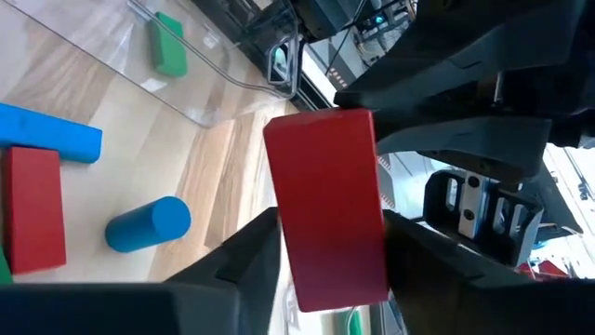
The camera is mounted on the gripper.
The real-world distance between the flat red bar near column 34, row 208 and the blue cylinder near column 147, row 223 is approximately 2.5in.
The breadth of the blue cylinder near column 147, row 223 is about 1.1in.
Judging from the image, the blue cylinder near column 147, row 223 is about 2.6in long.
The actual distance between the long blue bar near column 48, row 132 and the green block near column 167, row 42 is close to 5.4in.
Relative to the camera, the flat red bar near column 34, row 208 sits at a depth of 7.0in.
